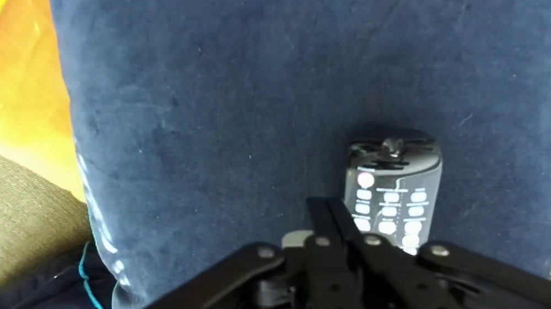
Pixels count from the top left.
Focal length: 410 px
Relative to the camera, point <27, 17> sits at a depth of 0.322 m.
In camera coordinates, point <510, 81> has a depth of 0.264 m.
The Euclidean distance from point <384, 209> to point <290, 211> measures 0.057 m.
The camera is separated from point <384, 209> by 0.225 m.
The distance from the camera to point <529, 296> is 0.103 m.
Seen from the camera, point <190, 136> lies at a depth of 0.241 m.
